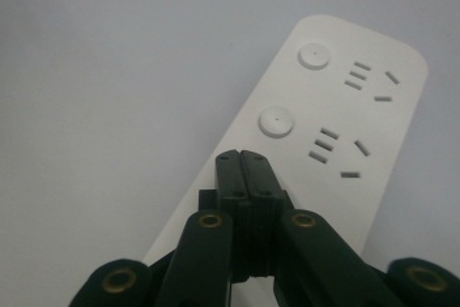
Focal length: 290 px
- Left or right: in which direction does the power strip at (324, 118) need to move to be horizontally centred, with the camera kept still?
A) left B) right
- A)
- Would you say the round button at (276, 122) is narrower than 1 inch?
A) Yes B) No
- A)
